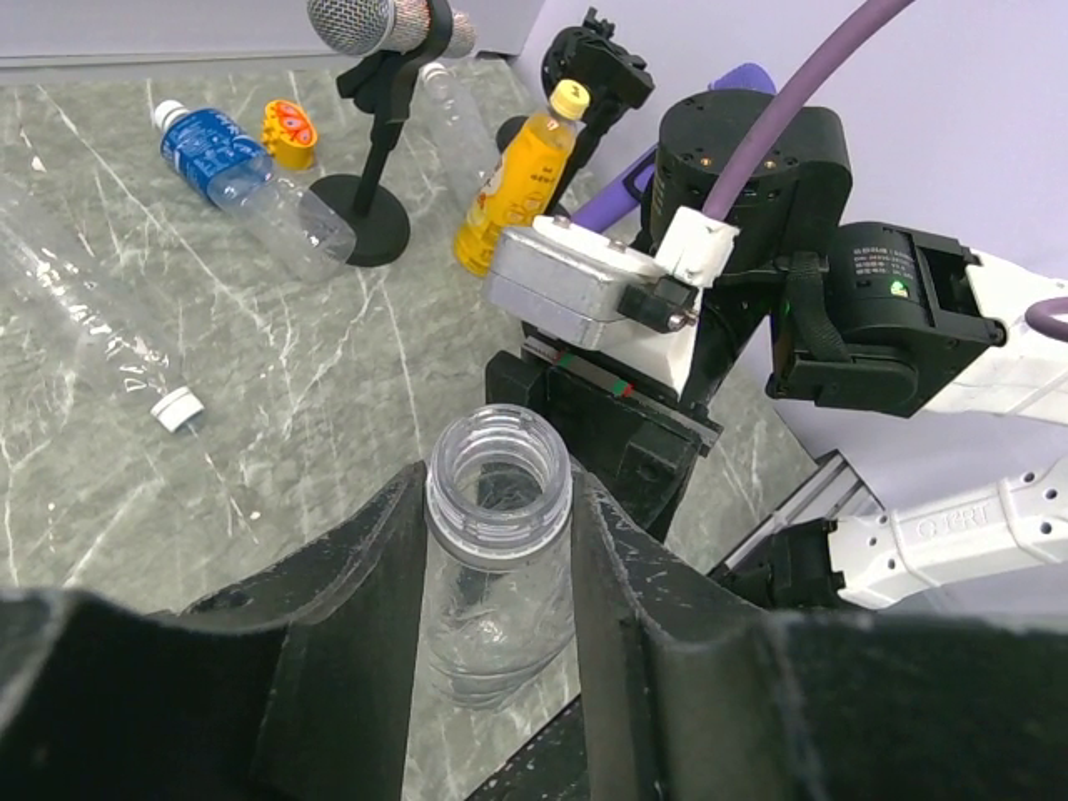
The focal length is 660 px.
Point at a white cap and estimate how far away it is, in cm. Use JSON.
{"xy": [174, 408], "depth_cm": 47.2}
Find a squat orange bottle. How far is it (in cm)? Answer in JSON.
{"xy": [514, 187], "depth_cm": 60.6}
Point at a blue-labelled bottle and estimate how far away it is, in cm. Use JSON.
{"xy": [234, 167], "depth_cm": 57.6}
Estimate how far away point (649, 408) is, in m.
0.227
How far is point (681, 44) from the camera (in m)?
0.770
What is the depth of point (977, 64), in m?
0.584
